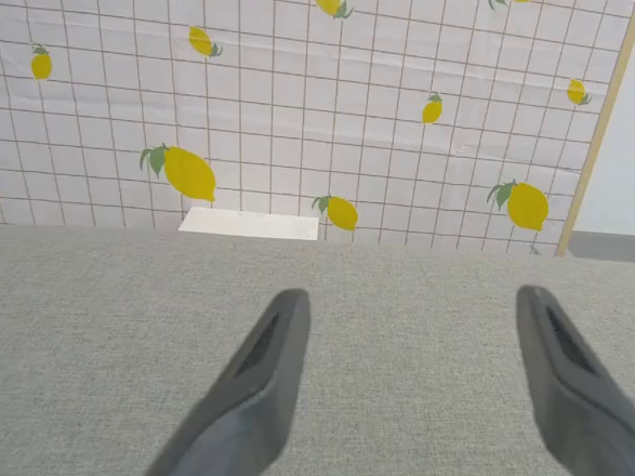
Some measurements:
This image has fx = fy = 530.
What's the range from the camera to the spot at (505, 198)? Maybe 36.7 in.
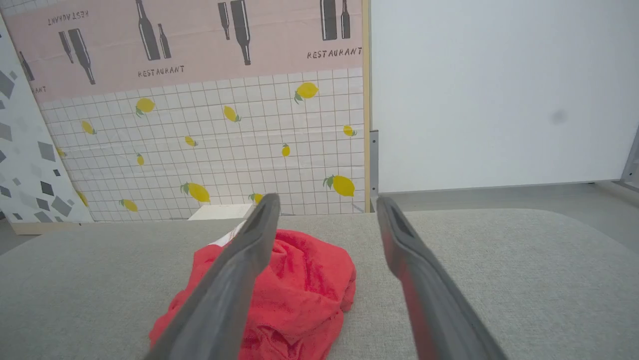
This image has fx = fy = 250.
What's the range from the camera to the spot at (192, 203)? Maybe 40.9 in.
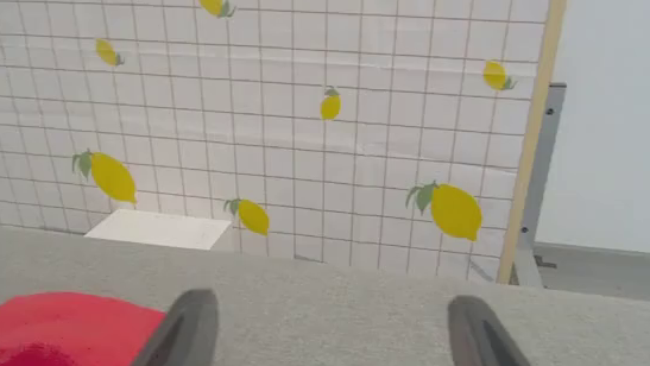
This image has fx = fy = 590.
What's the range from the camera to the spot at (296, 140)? Maybe 36.9 in.
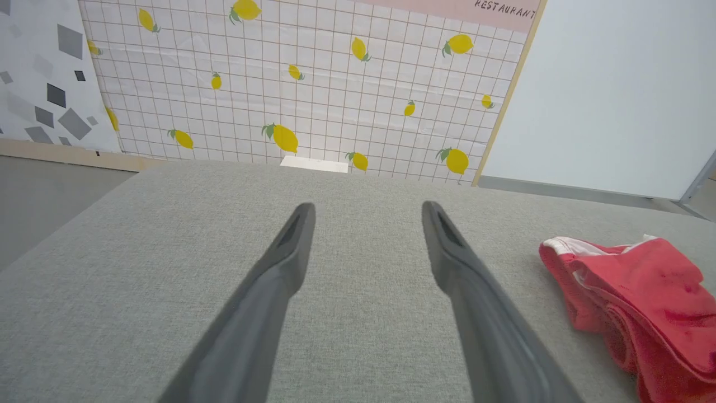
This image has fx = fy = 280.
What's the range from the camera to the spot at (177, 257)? Maybe 10.0 in.
